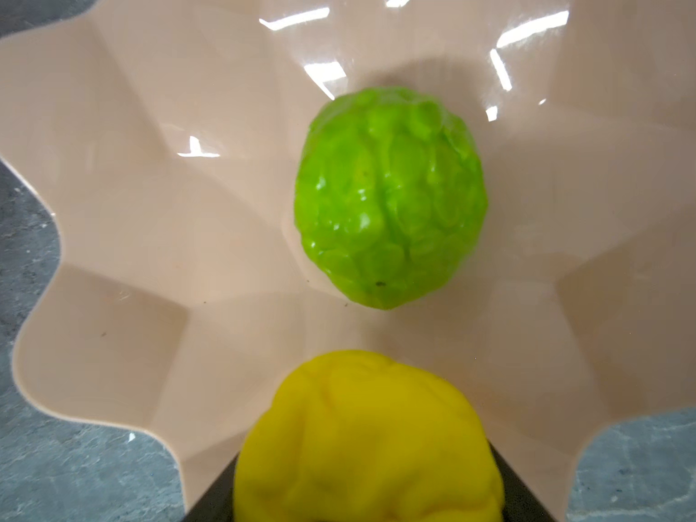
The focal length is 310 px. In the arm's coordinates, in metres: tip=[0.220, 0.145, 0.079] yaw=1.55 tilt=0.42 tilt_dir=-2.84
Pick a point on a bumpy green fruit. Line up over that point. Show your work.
Bumpy green fruit: at (390, 198)
Where the gripper would land: (368, 445)
Gap right in the image ~ 0.007 m
Gap up in the image ~ 0.071 m
Image right, in the arm's axes = (cos(yaw), sin(yaw)) = (cos(1.55), sin(1.55)) = (0.021, 1.000)
Image up, in the arm's axes = (-sin(yaw), cos(yaw)) = (-1.000, 0.021)
Move = gap right * image right + gap up * image up = 0.007 * (0.021, 1.000) + 0.071 * (-1.000, 0.021) = (-0.071, 0.008) m
Target = tip + move = (0.220, 0.145) + (-0.071, 0.008) = (0.149, 0.153) m
Distance to move = sqrt((-0.071)**2 + 0.008**2) = 0.071 m
Lined up before the move (within 0.02 m)? 0.071 >= 0.02, so no
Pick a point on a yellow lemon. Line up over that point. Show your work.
Yellow lemon: at (368, 448)
Where the gripper would land: (368, 445)
Gap right in the image ~ 0.004 m
Gap up in the image ~ 0.016 m
Image right, in the arm's axes = (cos(yaw), sin(yaw)) = (cos(1.55), sin(1.55)) = (0.021, 1.000)
Image up, in the arm's axes = (-sin(yaw), cos(yaw)) = (-1.000, 0.021)
Move = gap right * image right + gap up * image up = 0.004 * (0.021, 1.000) + 0.016 * (-1.000, 0.021) = (-0.016, 0.004) m
Target = tip + move = (0.220, 0.145) + (-0.016, 0.004) = (0.204, 0.149) m
Distance to move = sqrt((-0.016)**2 + 0.004**2) = 0.016 m
Lined up before the move (within 0.02 m)? 0.016 < 0.02, so yes
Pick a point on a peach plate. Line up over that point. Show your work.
Peach plate: at (143, 236)
Where the gripper would land: (368, 445)
Gap right in the image ~ -0.105 m
Gap up in the image ~ 0.062 m
Image right, in the arm's axes = (cos(yaw), sin(yaw)) = (cos(1.55), sin(1.55)) = (0.021, 1.000)
Image up, in the arm's axes = (-sin(yaw), cos(yaw)) = (-1.000, 0.021)
Move = gap right * image right + gap up * image up = -0.105 * (0.021, 1.000) + 0.062 * (-1.000, 0.021) = (-0.064, -0.104) m
Target = tip + move = (0.220, 0.145) + (-0.064, -0.104) = (0.156, 0.041) m
Distance to move = sqrt((-0.064)**2 + (-0.104)**2) = 0.122 m
Lined up before the move (within 0.02 m)? 0.122 >= 0.02, so no
